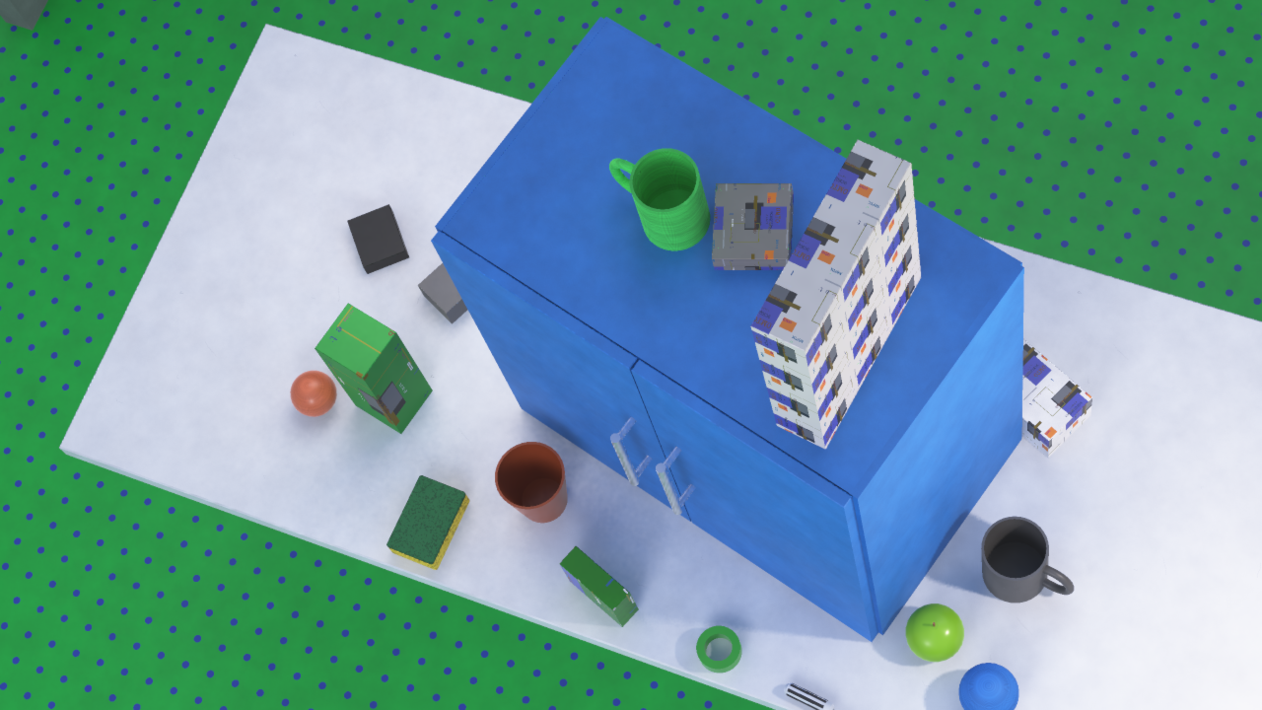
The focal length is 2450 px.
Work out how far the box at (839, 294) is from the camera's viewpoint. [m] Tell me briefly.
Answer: Roughly 2.14 meters from the viewpoint.
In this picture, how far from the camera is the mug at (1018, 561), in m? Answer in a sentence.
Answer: The depth is 2.81 meters.
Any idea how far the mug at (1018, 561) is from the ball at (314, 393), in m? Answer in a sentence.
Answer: I get 0.86 meters.
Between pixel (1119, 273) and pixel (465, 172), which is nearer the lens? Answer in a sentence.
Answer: Pixel (465, 172) is closer to the camera.
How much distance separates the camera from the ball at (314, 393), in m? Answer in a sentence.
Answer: That's 2.96 meters.
